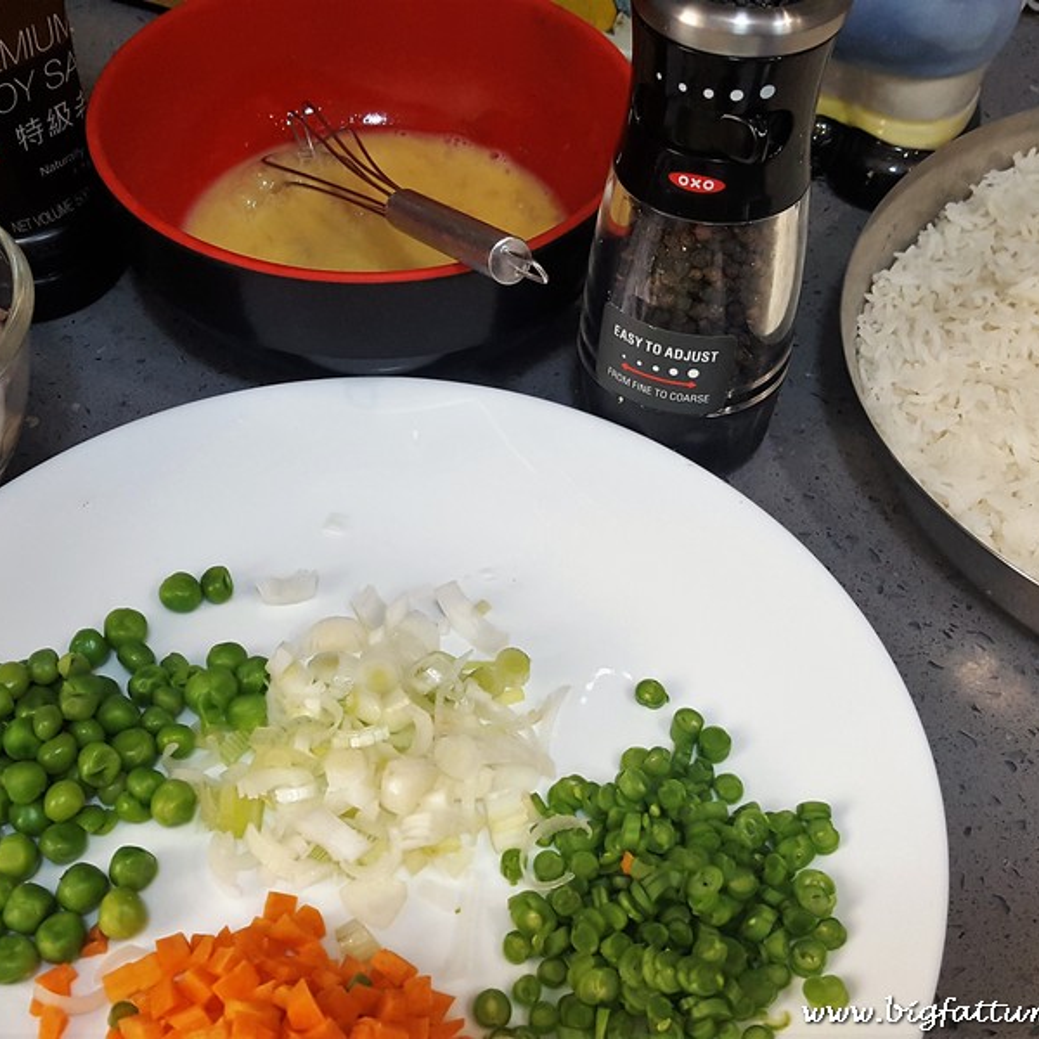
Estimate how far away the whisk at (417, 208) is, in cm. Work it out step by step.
Edge pixels: (293, 130), (548, 276)
Real span ≈ 8.7 cm
Apparent span = sqrt((548 - 293)^2 + (276 - 130)^2) = 294 px
Focal length ≈ 1220 px
Distance from the camera = focal length * real span / apparent span = 1220 * 8.7 / 294 = 36.1 cm
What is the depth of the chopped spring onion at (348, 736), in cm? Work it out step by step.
Edge pixels: (210, 862), (531, 665)
Real span ≈ 9.5 cm
Apparent span = sqrt((531 - 210)^2 + (862 - 665)^2) = 377 px
Distance from the camera = focal length * real span / apparent span = 1220 * 9.5 / 377 = 30.7 cm
